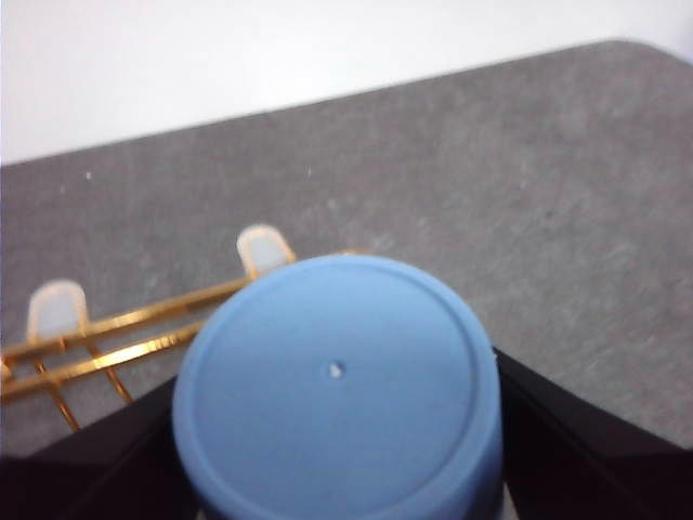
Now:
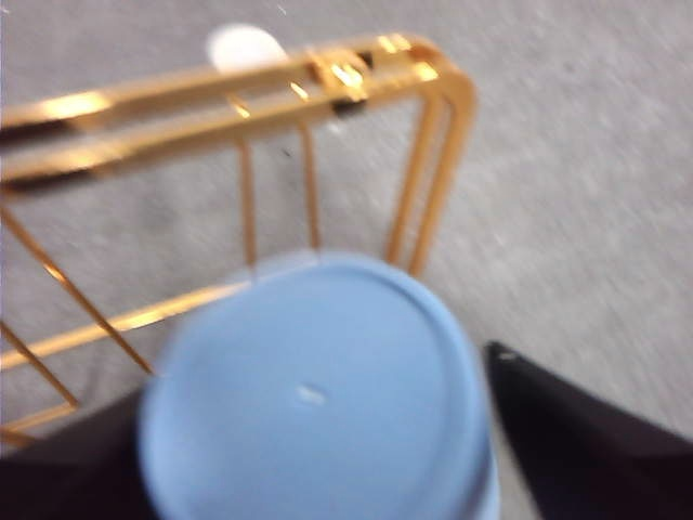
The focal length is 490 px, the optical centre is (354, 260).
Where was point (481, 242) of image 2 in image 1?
hidden
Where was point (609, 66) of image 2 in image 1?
[584, 212]
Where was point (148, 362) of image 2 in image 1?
hidden
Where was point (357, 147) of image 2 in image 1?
hidden
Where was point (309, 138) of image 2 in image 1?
hidden
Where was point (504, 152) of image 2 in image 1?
[492, 288]
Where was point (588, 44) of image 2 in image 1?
[566, 194]
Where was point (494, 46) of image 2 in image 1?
[484, 197]
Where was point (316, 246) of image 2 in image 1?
hidden
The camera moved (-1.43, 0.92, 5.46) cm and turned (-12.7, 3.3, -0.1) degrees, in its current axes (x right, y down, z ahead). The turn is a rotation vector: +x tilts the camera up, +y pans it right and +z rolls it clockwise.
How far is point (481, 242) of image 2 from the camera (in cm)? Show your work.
In image 1: hidden, so can't triangulate
Depth ≈ 28.8 cm
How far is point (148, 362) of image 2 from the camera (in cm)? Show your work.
In image 1: hidden, so can't triangulate
Depth ≈ 23.8 cm
